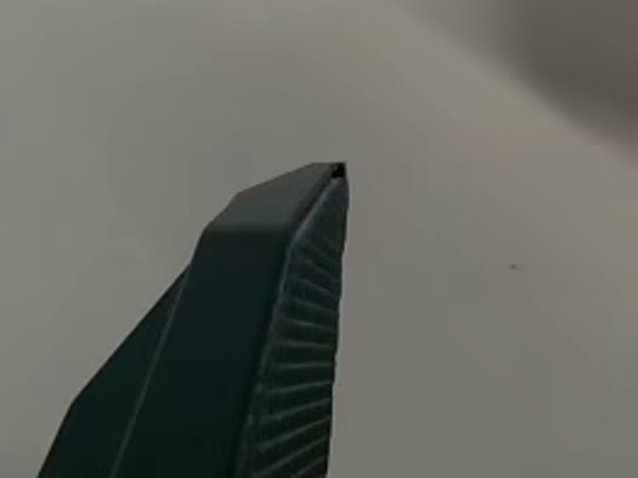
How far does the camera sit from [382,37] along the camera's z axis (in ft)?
0.850

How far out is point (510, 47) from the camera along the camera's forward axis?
253mm

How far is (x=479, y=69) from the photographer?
9.77 inches

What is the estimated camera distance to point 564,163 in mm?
226
